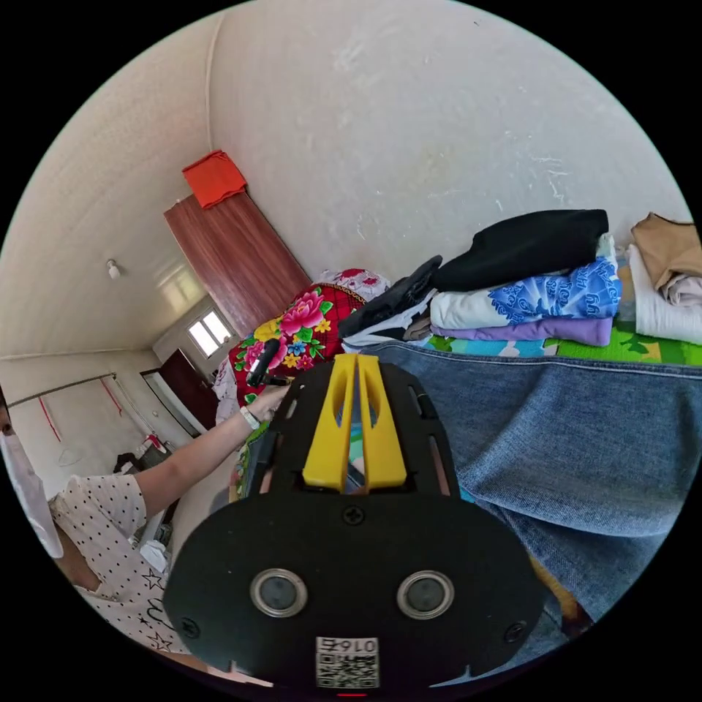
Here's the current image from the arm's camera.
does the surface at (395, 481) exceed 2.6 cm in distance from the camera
Yes.
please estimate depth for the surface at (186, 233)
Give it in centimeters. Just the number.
112.5
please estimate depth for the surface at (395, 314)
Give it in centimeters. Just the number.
51.8
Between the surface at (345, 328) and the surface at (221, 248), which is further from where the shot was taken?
surface at (221, 248)
